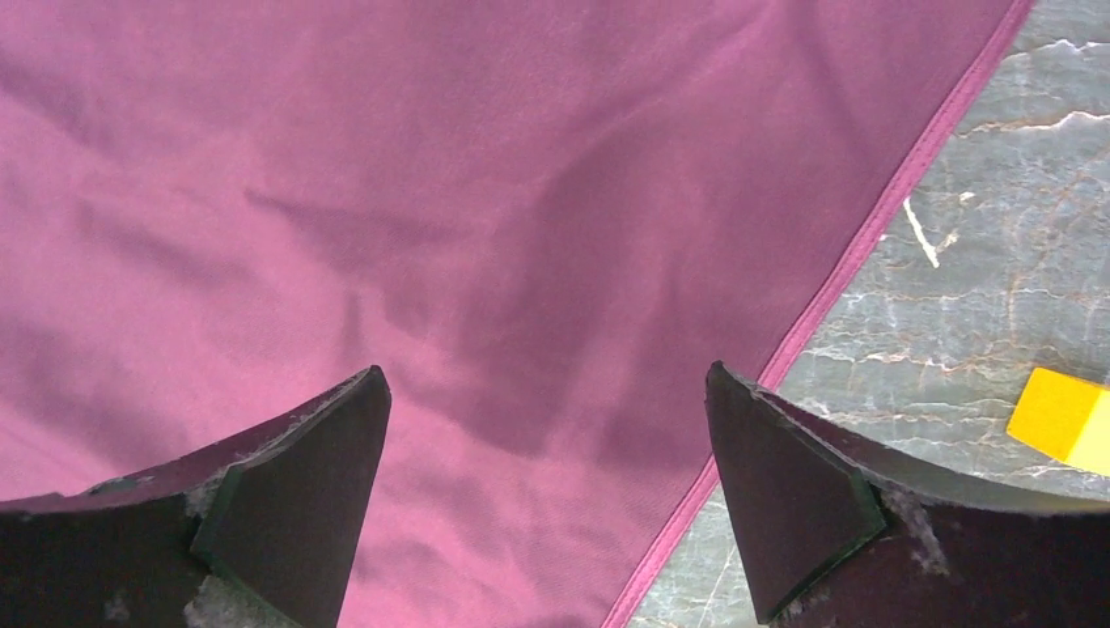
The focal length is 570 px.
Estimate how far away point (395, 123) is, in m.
0.181
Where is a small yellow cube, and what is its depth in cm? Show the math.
Location: (1062, 412)
Edge pixels: (1056, 459), (1079, 379)
Span in the image = √((1079 − 1056)² + (459 − 379)²) = 83 px
Actual span ≈ 2.6 cm
Depth = focal length × actual span / span in the image = 570 × 2.6 / 83 = 17.9 cm
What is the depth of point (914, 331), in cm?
19.0
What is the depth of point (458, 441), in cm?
20.1
